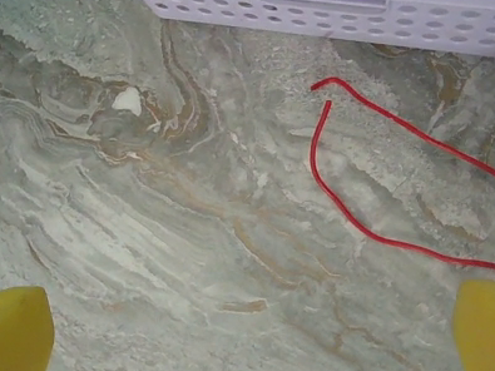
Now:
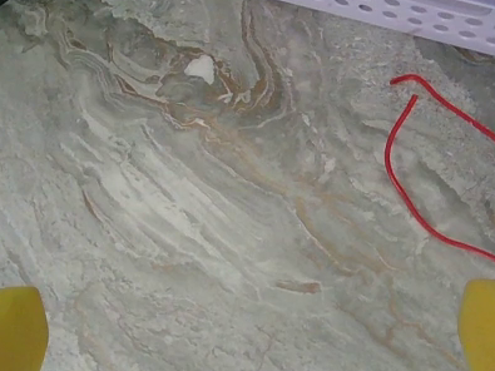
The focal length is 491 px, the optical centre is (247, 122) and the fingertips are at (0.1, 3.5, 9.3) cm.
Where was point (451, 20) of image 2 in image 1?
[356, 21]
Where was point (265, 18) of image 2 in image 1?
[184, 41]
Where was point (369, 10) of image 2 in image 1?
[278, 21]
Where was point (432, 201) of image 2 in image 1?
[366, 202]
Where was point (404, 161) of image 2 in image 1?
[334, 165]
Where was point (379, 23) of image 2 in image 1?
[293, 30]
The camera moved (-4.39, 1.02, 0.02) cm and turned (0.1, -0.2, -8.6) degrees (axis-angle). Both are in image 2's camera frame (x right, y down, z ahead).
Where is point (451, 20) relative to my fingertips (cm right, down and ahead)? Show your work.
In image 1: (356, 21)
Lens distortion: small
With the camera's turn undone = (356, 21) rotated by (-0.1, 0.2, 8.6) degrees = (372, 39)
Parallax in x = 372 - 451 = -79 px
Pixels from centre = 372 - 247 = 125 px
Depth = (focal length * move right - pixels from centre * move ahead) / parallax = (491 * (-4.39) - 125 * 0.02) / (-79) = (-2155.49 - 2.5) / (-79) = -2157.99 / (-79) = 27.3 cm
Right of the camera = (x - centre x) * depth / focal length = (451 - 247) * 27.3 / 491 = 11.3 cm
Down from the camera = (y - centre y) * depth / focal length = (20 - 122) * 27.3 / 491 = -5.7 cm
Offset = (right, down, depth) - fingertips = (11.3, -5.7, 27.3) - (0.1, 3.5, 9.3) = (11.2, -9.2, 18.0) cm
Between the fingers? no
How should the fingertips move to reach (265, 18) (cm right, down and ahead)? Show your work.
In image 1: (184, 41)
Lens distortion: small
With the camera's turn undone = (184, 41) rotated by (-0.1, 0.2, 8.6) degrees = (198, 34)
Parallax in x = 198 - 265 = -67 px
Pixels from centre = 198 - 247 = -49 px
Depth = (focal length * move right - pixels from centre * move ahead) / parallax = (491 * (-4.39) - (-49) * 0.02) / (-67) = (-2155.49 - (-0.98)) / (-67) = -2154.51 / (-67) = 32.2 cm
Right of the camera = (x - centre x) * depth / focal length = (265 - 247) * 32.2 / 491 = 1.2 cm
Down from the camera = (y - centre y) * depth / focal length = (18 - 122) * 32.2 / 491 = -6.8 cm
Offset = (right, down, depth) - fingertips = (1.2, -6.8, 32.2) - (0.1, 3.5, 9.3) = (1.1, -10.3, 22.9) cm
Between the fingers? no
